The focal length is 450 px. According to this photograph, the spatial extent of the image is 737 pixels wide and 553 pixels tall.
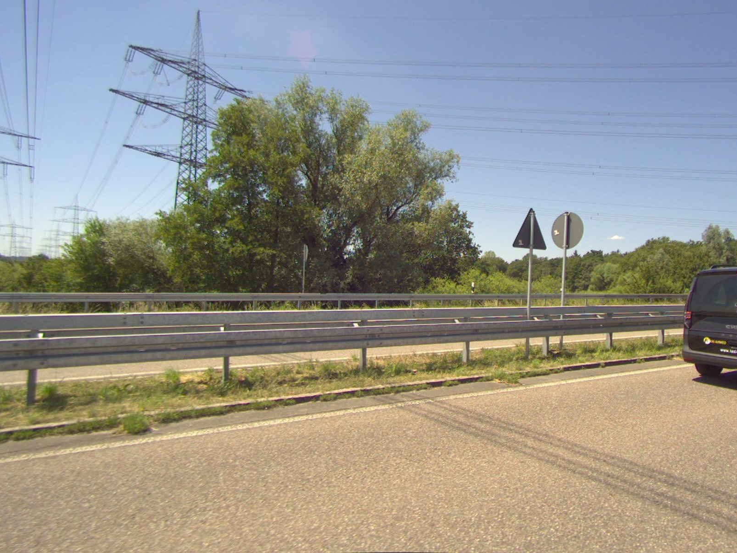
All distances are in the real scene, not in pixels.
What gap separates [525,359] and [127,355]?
19.9 feet

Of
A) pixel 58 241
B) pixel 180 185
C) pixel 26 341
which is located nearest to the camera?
pixel 26 341

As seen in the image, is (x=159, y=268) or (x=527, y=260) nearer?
(x=527, y=260)

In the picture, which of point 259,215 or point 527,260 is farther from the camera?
point 259,215

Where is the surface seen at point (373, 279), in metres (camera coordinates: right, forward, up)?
(0.49, 37.00, -0.23)

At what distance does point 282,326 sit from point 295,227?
76.8ft

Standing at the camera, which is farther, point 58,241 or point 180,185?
point 58,241

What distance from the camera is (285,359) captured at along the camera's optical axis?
8188mm

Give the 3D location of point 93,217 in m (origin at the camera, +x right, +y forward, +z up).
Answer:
(-19.08, 33.07, 3.95)

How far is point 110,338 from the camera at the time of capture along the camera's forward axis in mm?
5242

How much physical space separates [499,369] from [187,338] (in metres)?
4.41

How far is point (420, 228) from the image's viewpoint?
1265 inches

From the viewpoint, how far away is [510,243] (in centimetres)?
822

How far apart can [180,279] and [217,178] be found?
855 cm

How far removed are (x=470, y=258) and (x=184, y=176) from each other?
127ft

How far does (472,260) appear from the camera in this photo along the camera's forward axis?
5304 cm

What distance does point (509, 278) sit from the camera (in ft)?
134

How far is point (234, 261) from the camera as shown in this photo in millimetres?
27540

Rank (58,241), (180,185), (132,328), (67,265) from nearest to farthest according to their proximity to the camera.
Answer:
(132,328)
(180,185)
(58,241)
(67,265)

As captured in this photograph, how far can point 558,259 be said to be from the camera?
29.6 feet

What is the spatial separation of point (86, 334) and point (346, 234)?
25.5 m

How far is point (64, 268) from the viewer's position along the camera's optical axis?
34832mm

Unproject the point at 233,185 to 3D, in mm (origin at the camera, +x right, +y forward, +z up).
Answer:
(-7813, 27010, 5049)
